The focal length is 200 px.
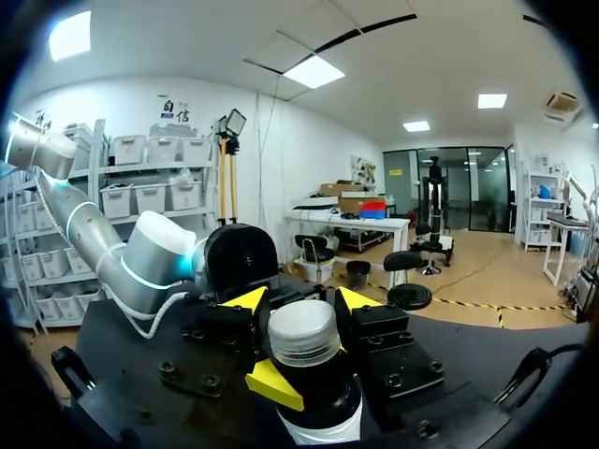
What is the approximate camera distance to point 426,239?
2489 millimetres

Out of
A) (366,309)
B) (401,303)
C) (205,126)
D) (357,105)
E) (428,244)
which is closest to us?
(366,309)

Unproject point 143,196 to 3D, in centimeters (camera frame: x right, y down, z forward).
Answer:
(-123.4, -21.2, 112.5)

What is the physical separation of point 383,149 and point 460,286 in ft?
13.796

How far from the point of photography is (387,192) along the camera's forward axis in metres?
4.857

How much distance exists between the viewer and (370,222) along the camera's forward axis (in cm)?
179.2

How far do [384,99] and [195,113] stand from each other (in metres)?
2.673

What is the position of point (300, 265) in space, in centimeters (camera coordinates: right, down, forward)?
(-4.6, 44.5, 213.6)

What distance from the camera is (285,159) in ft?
8.726

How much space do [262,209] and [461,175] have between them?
448.8 centimetres

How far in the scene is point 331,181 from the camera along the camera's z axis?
11.069ft

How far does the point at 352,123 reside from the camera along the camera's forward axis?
11.554ft

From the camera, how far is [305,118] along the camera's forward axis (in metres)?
2.850

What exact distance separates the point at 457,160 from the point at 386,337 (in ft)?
17.115

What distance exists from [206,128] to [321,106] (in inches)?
74.33

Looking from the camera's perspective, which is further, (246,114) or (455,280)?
(246,114)

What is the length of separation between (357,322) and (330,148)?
354.2cm

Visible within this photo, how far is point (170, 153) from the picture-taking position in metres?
1.317

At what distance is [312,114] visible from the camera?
9.658 feet

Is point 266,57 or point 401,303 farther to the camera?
point 266,57

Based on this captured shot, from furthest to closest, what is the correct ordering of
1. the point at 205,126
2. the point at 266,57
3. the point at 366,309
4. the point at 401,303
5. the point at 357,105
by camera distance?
1. the point at 357,105
2. the point at 205,126
3. the point at 266,57
4. the point at 401,303
5. the point at 366,309

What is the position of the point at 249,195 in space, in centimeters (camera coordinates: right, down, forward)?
(-67.6, -34.9, 231.9)
